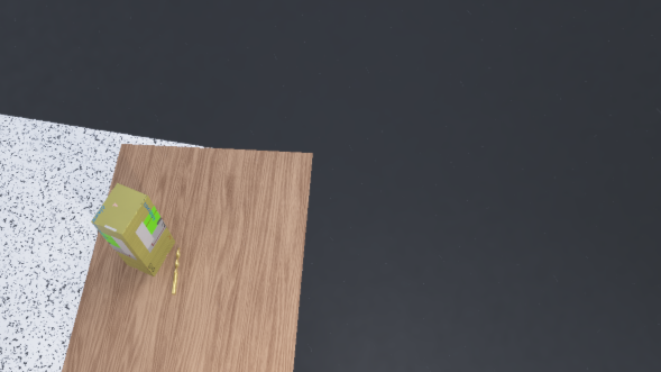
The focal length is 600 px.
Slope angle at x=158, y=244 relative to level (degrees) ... 90 deg
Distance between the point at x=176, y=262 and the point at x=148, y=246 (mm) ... 78 mm
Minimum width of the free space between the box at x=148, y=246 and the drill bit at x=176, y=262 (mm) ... 10 mm
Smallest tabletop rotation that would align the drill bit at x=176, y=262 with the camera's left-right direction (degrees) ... 90 deg
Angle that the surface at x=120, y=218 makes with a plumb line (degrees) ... 90 deg
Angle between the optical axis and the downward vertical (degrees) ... 29 deg
